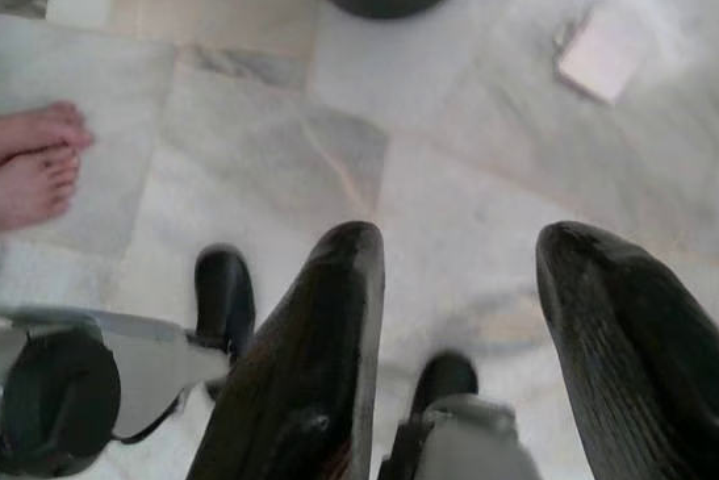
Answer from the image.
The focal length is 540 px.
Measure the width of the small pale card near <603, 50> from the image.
About 96 millimeters

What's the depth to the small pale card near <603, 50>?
About 702 millimeters

